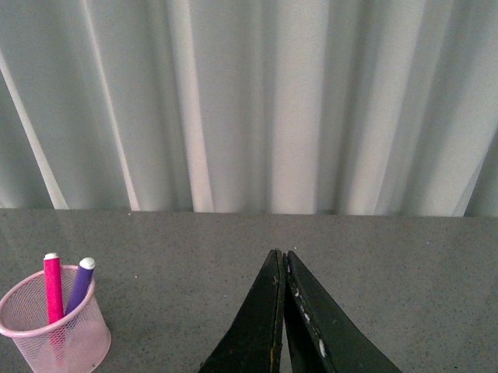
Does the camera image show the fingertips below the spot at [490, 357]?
no
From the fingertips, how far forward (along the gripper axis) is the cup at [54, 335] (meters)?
0.103 meters
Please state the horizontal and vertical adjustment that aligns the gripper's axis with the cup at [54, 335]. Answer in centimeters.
19.0 centimeters left / 19.1 centimeters down
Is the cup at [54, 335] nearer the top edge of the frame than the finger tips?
no
